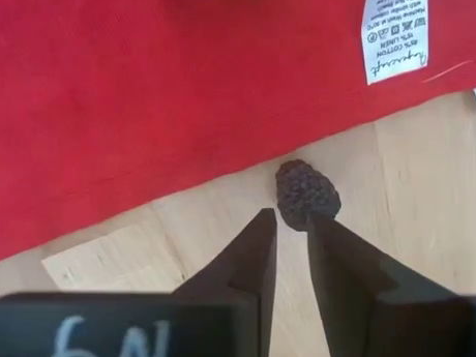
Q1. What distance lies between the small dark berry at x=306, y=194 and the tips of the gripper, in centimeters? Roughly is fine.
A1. 2 centimeters

